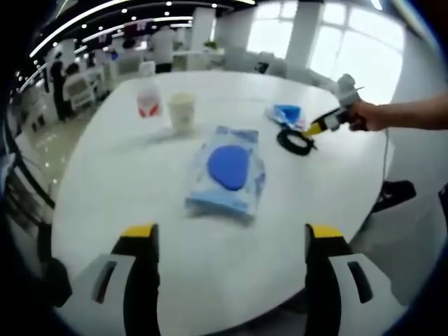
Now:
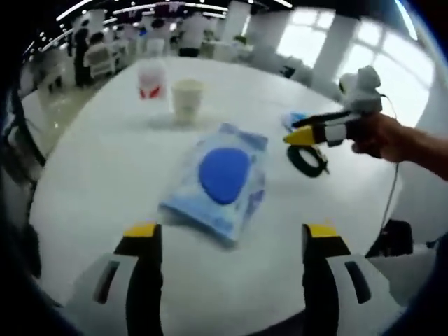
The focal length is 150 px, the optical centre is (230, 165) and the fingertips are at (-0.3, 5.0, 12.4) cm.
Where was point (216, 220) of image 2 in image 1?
[234, 202]
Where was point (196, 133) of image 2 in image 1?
[196, 139]
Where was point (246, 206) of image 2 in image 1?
[254, 188]
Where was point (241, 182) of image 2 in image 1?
[245, 170]
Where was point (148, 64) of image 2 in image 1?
[143, 85]
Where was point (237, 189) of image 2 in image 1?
[244, 176]
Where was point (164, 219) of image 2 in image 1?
[186, 213]
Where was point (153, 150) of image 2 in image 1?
[163, 160]
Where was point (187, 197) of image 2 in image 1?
[205, 190]
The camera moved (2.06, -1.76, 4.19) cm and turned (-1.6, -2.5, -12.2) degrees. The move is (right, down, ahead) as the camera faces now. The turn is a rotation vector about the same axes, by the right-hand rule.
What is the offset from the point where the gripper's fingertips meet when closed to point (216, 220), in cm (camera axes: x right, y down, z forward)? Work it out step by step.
Same point in image 1: (234, 202)
Lens distortion: small
Without the rotation = (234, 202) rotated by (1.6, 2.5, 12.2) degrees = (233, 198)
Parallax in y = 198 − 220 = -22 px
Pixels from centre = 198 − 165 = 33 px
Depth = (focal length × move down − pixels from centre × move ahead) / parallax = (150 × (-1.76) − 33 × 4.19) / (-22) = (-264 − 138.27) / (-22) = -402.27 / (-22) = 18.3 cm
Right of the camera ≈ -1.7 cm
Down from the camera ≈ 7.1 cm
Offset = (right, down, depth) − fingertips = (-1.7, 7.1, 18.3) − (-0.3, 5.0, 12.4) = (-1.4, 2.1, 5.9) cm
Between the fingers? no
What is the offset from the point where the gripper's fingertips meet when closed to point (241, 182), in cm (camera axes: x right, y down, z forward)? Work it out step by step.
Same point in image 1: (245, 170)
Lens distortion: small
Without the rotation = (245, 170) rotated by (1.6, 2.5, 12.2) degrees = (251, 170)
Parallax in y = 170 − 182 = -12 px
Pixels from centre = 170 − 165 = 5 px
Depth = (focal length × move down − pixels from centre × move ahead) / parallax = (150 × (-1.76) − 5 × 4.19) / (-12) = (-264 − 20.95) / (-12) = -284.95 / (-12) = 23.7 cm
Right of the camera ≈ 1.9 cm
Down from the camera ≈ 2.8 cm
Offset = (right, down, depth) − fingertips = (1.9, 2.8, 23.7) − (-0.3, 5.0, 12.4) = (2.2, -2.2, 11.3) cm
Between the fingers? no
